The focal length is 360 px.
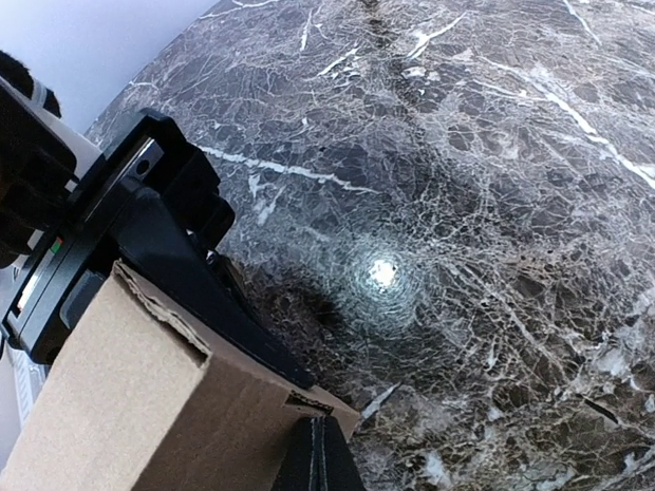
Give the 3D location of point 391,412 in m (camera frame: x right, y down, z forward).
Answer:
(0.026, 0.067, 0.134)

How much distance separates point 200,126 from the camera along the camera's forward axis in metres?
0.30

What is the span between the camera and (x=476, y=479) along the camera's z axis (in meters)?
0.11

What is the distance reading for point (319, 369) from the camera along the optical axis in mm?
156

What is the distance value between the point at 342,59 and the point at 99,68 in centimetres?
48.2

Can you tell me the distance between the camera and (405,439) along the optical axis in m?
0.13

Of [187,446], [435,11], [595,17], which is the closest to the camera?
[187,446]

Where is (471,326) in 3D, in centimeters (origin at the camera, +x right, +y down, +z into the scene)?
(5.8, 3.3, 13.6)

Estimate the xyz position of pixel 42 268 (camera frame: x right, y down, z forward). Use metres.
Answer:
(-0.095, 0.008, 0.095)

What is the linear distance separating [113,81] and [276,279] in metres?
0.55

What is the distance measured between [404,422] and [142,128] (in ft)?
0.49

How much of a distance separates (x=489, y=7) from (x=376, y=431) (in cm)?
29.4

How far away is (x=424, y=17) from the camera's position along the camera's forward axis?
0.803 feet

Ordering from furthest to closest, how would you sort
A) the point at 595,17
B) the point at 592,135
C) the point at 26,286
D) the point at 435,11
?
the point at 435,11 → the point at 595,17 → the point at 592,135 → the point at 26,286

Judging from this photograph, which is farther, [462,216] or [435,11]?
[435,11]

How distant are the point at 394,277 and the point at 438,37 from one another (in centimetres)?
18.4

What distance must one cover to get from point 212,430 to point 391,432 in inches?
3.54

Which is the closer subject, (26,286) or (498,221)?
(26,286)

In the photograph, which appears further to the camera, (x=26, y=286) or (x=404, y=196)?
(x=404, y=196)

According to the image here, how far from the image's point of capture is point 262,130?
0.26 meters

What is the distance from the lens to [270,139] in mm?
245

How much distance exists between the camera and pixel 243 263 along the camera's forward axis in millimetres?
203

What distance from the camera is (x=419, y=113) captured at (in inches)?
7.85
